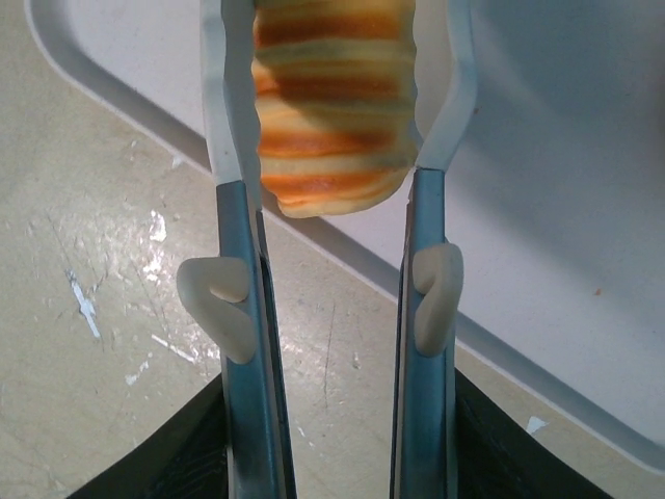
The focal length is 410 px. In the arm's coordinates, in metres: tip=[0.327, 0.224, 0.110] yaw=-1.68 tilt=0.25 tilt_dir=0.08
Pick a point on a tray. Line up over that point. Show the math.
Tray: at (557, 174)
Going straight down, the gripper lands at: (349, 274)
Gap right in the picture ≈ 0.090 m
Gap up in the picture ≈ 0.042 m
Picture right, in the arm's axes = (cos(yaw), sin(yaw)) = (cos(-1.68), sin(-1.68)) = (-0.109, -0.994)
Picture up, in the arm's axes = (-sin(yaw), cos(yaw)) = (0.994, -0.109)
Move = gap right × picture right + gap up × picture up = 0.090 × (-0.109, -0.994) + 0.042 × (0.994, -0.109) = (0.032, -0.094) m
Target = tip + move = (0.327, 0.224) + (0.032, -0.094) = (0.359, 0.130) m
Distance to move = √(0.032² + (-0.094)²) = 0.099 m
Already lined up (within 0.02 m)? 0.099 ≥ 0.02, so no
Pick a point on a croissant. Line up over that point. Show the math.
Croissant: at (334, 62)
Going straight down, the gripper lands at: (349, 274)
Gap right in the picture ≈ -0.004 m
Gap up in the picture ≈ 0.079 m
Picture right, in the arm's axes = (cos(yaw), sin(yaw)) = (cos(-1.68), sin(-1.68)) = (-0.109, -0.994)
Picture up, in the arm's axes = (-sin(yaw), cos(yaw)) = (0.994, -0.109)
Move = gap right × picture right + gap up × picture up = -0.004 × (-0.109, -0.994) + 0.079 × (0.994, -0.109) = (0.079, -0.005) m
Target = tip + move = (0.327, 0.224) + (0.079, -0.005) = (0.406, 0.219) m
Distance to move = √(0.079² + (-0.005)²) = 0.079 m
Already lined up (within 0.02 m)? 0.079 ≥ 0.02, so no
